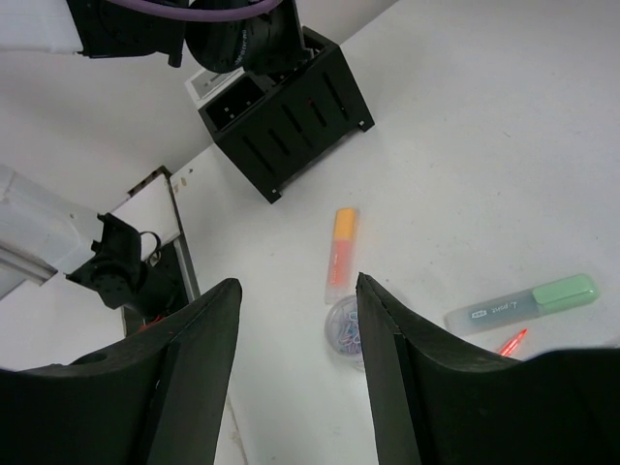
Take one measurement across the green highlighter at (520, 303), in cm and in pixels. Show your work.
Physical size ≈ 2.3 cm
Edge pixels: (518, 292), (525, 320)
Size in pixels = √((525 - 518)² + (320 - 292)²) = 29 px
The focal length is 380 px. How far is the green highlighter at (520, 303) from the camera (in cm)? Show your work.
Distance from the camera = focal length · physical size / size in pixels = 380 · 2.3 / 29 = 30.1 cm
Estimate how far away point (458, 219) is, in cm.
40.1
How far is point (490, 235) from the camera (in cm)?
37.6
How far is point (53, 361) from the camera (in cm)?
59.5
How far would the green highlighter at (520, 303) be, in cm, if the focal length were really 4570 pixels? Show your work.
Distance from the camera = focal length · physical size / size in pixels = 4570 · 2.3 / 29 = 362.4 cm
